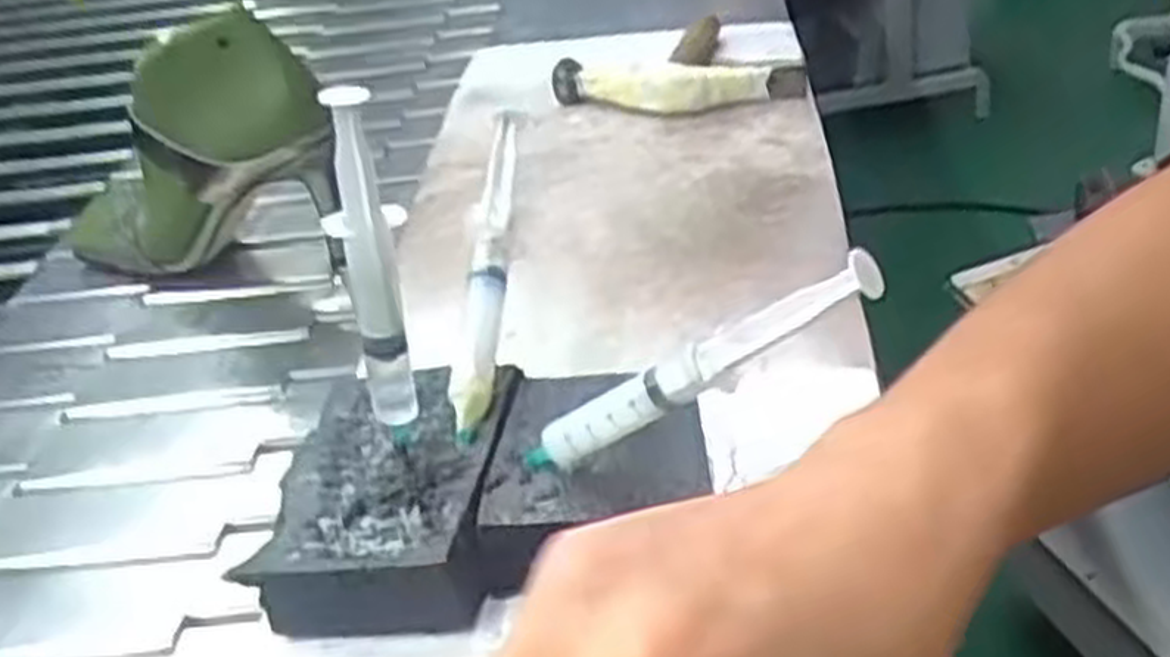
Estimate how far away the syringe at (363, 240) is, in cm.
41.6
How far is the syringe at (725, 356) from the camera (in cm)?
39.7
